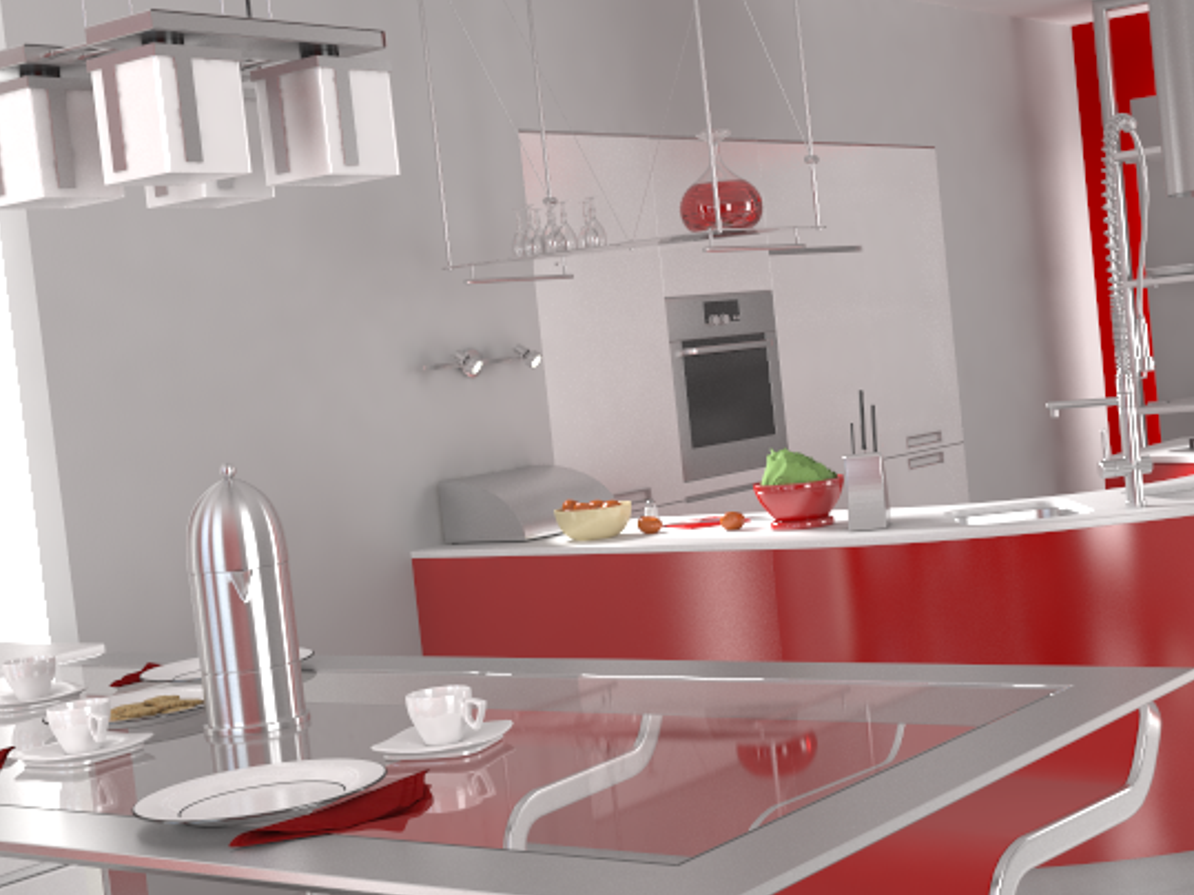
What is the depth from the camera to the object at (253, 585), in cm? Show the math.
Opposite edges: (225, 466), (260, 733)
Physical size parallel to the image plane ≈ 29.4 cm
Apparent size = sqrt((260 - 225)^2 + (733 - 466)^2) = 269 px
Focal length ≈ 1960 px
Distance = focal length * physical size / apparent size = 1960 * 29.4 / 269 = 214.2 cm
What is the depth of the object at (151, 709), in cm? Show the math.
Opposite edges: (110, 706), (203, 706)
Physical size parallel to the image plane ≈ 10.8 cm
Apparent size = 203 - 110 = 93 px
Distance = focal length * physical size / apparent size = 1960 * 10.8 / 93 = 227.6 cm
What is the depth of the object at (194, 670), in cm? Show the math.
Opposite edges: (137, 673), (314, 655)
Physical size parallel to the image plane ≈ 22.9 cm
Apparent size = sqrt((314 - 137)^2 + (673 - 655)^2) = 178 px
Distance = focal length * physical size / apparent size = 1960 * 22.9 / 178 = 252.2 cm
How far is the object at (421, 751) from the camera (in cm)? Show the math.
Opposite edges: (371, 745), (506, 733)
Physical size parallel to the image plane ≈ 13.1 cm
Apparent size = sqrt((506 - 371)^2 + (745 - 733)^2) = 136 px
Distance = focal length * physical size / apparent size = 1960 * 13.1 / 136 = 188.8 cm
